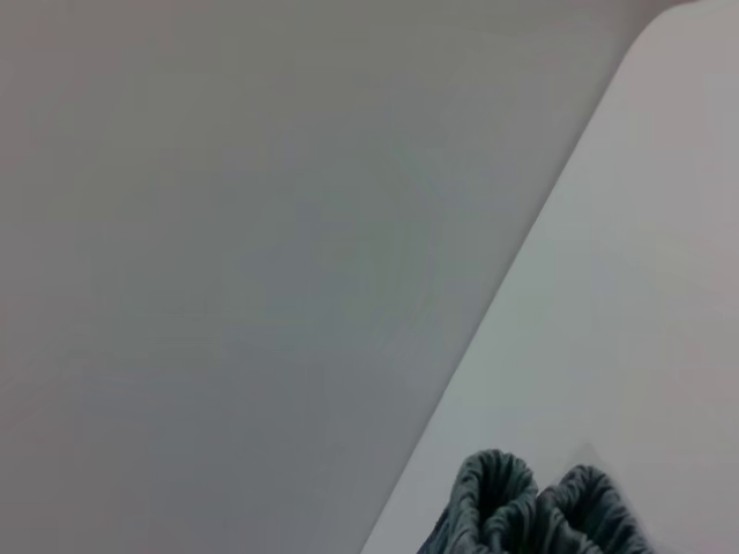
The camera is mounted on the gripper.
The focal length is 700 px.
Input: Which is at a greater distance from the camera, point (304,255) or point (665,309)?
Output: point (304,255)
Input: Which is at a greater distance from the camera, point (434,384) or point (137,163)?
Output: point (434,384)
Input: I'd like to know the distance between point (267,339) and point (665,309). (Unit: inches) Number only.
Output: 8.5
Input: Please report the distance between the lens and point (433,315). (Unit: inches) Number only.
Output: 16.7
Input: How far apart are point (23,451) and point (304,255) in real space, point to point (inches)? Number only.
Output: 7.3
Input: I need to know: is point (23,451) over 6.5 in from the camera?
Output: Yes.
